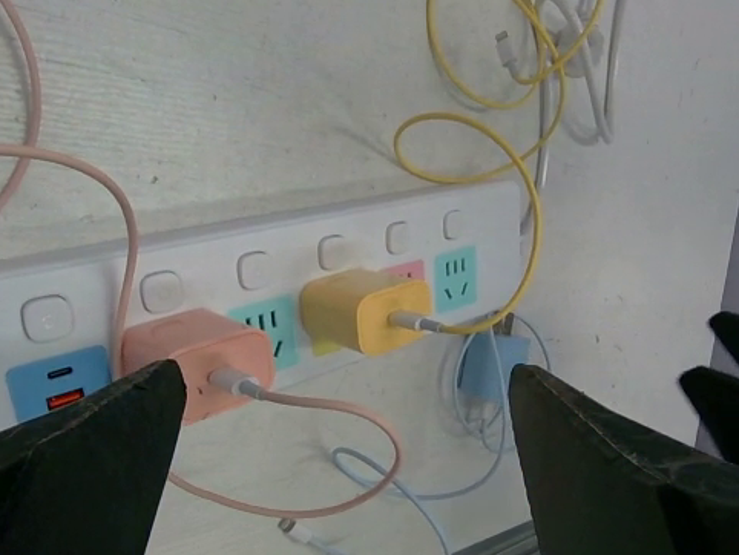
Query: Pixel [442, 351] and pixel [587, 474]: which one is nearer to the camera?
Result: Pixel [587, 474].
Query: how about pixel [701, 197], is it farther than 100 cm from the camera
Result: No.
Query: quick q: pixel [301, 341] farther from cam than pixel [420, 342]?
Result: No.
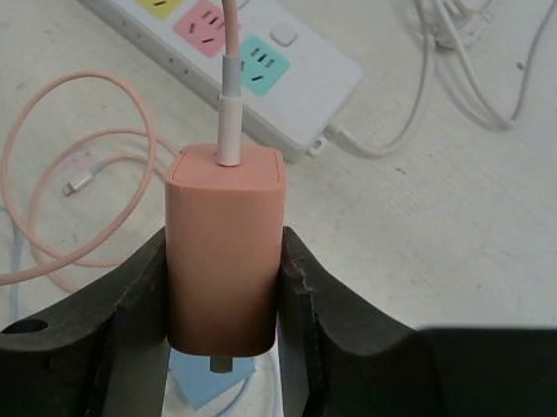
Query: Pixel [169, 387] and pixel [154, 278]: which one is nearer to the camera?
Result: Pixel [154, 278].
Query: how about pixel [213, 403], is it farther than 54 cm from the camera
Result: No.
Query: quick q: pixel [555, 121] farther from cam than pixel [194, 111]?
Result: Yes.
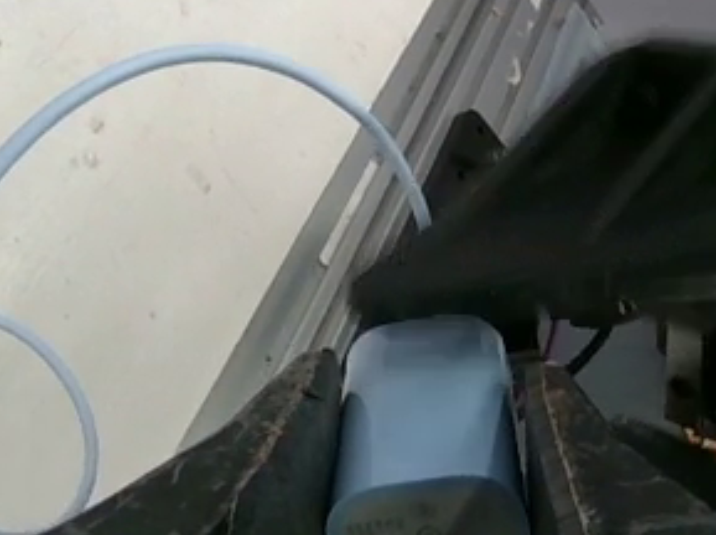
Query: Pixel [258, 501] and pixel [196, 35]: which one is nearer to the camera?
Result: Pixel [258, 501].
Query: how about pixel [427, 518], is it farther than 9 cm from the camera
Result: Yes.
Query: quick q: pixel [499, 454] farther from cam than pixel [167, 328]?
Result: No.
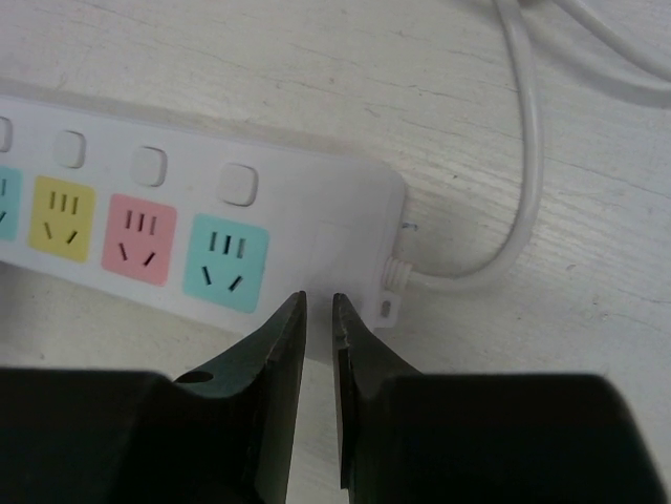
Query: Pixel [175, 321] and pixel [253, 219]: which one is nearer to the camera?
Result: Pixel [253, 219].
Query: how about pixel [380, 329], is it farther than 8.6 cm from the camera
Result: Yes.
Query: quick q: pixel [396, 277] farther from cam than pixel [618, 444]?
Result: Yes.
